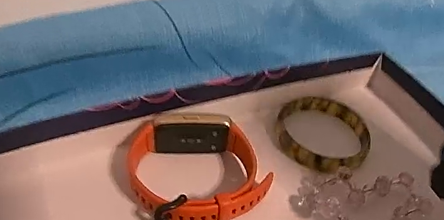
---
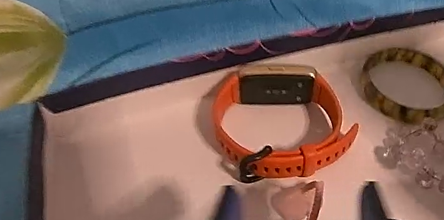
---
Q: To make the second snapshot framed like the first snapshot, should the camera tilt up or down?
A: Up
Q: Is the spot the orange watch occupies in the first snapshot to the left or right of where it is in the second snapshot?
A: Left
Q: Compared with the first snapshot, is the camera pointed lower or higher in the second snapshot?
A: Lower
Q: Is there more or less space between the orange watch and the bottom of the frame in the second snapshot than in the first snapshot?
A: More
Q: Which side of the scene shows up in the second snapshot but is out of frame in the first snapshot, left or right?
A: Left
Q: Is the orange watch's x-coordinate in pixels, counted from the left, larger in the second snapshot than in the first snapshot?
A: Yes
